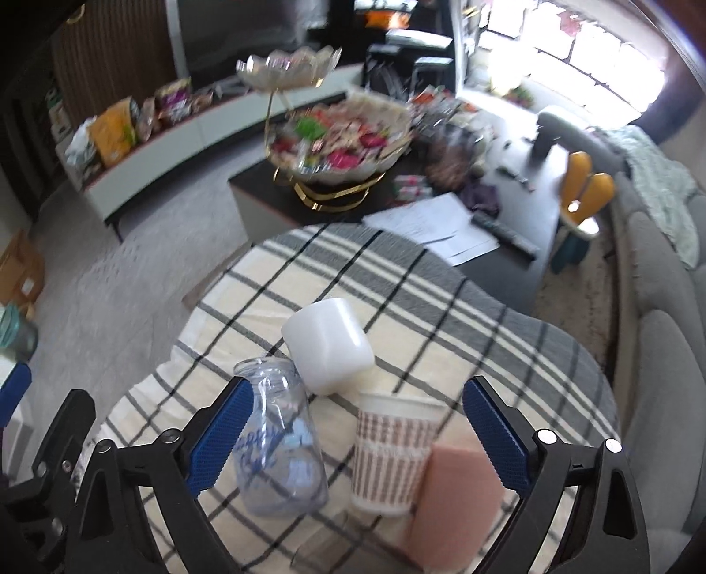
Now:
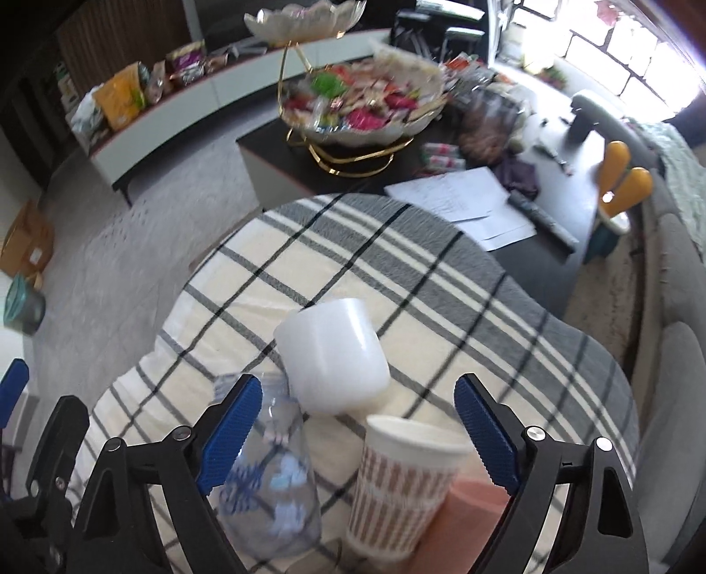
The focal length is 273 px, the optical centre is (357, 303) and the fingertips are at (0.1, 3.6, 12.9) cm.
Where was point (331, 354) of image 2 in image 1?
[328, 339]
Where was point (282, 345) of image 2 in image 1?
[289, 337]
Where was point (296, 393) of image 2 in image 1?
[302, 375]
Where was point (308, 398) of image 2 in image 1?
[312, 379]
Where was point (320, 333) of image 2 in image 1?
[318, 324]
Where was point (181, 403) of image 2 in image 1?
[197, 401]
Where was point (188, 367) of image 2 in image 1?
[204, 369]
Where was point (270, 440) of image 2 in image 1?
[284, 408]
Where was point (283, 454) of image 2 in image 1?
[294, 419]
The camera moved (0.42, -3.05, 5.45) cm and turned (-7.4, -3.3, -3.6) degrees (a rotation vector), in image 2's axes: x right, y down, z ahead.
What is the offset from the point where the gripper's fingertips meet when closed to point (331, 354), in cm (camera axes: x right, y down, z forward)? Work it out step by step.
Match in image 1: (328, 339)
Lens distortion: small
With the camera's turn undone = (328, 339) rotated by (7.4, 3.3, 3.6) degrees = (343, 302)
Shift in y = 302 − 354 = -52 px
Pixels from centre = 302 − 303 = -1 px
Depth = (focal length × move down − pixels from centre × move ahead) ÷ shift = (273 × (-3.05) − (-1) × 5.45) ÷ (-52) = (-832.65 − (-5.45)) ÷ (-52) = -827.2 ÷ (-52) = 15.9 cm
Right of the camera = (x − centre x) × depth ÷ focal length = (331 − 357) × 15.9 ÷ 273 = -1.5 cm
Down from the camera = (y − centre y) × depth ÷ focal length = (354 − 303) × 15.9 ÷ 273 = 3.0 cm
Offset = (right, down, depth) − fingertips = (-1.5, 3.0, 15.9) − (0.1, 3.6, 12.9) = (-1.6, -0.6, 3.0) cm
Between the fingers? no
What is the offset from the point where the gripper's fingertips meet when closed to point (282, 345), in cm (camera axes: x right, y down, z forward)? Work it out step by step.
Match in image 1: (289, 337)
Lens distortion: small
With the camera's turn undone = (289, 337) rotated by (7.4, 3.3, 3.6) degrees = (305, 298)
Shift in y = 298 − 345 = -47 px
Pixels from centre = 298 − 303 = -5 px
Depth = (focal length × move down − pixels from centre × move ahead) ÷ shift = (273 × (-3.05) − (-5) × 5.45) ÷ (-47) = (-832.65 − (-27.25)) ÷ (-47) = -805.4 ÷ (-47) = 17.1 cm
Right of the camera = (x − centre x) × depth ÷ focal length = (282 − 357) × 17.1 ÷ 273 = -4.7 cm
Down from the camera = (y − centre y) × depth ÷ focal length = (345 − 303) × 17.1 ÷ 273 = 2.6 cm
Offset = (right, down, depth) − fingertips = (-4.7, 2.6, 17.1) − (0.1, 3.6, 12.9) = (-4.8, -1.0, 4.2) cm
Between the fingers? no
